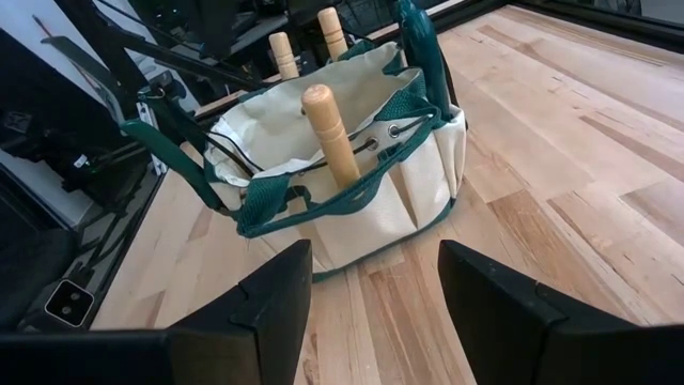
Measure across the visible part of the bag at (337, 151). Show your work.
Actual span ≈ 17.3 cm
Edges: (302, 77), (383, 248)
Span in pixels = sqrt((383 - 302)^2 + (248 - 77)^2) = 189 px
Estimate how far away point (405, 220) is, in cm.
28.7
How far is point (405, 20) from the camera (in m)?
0.244
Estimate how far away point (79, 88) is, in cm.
290.8
